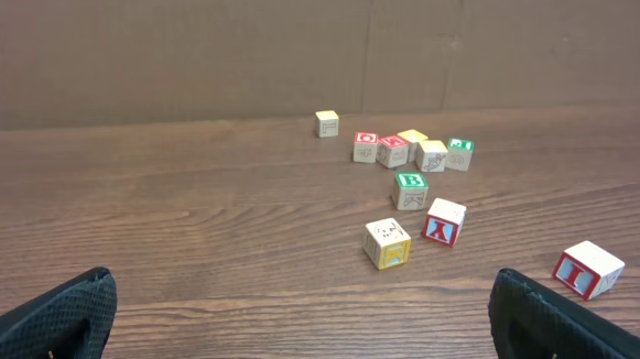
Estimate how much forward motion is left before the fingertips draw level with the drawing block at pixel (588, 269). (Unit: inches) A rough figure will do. About 6 inches.
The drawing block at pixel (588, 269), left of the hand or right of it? Right for the drawing block at pixel (588, 269).
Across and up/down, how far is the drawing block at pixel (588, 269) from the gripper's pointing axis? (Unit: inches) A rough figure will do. You'd move 9 inches right and 5 inches down.
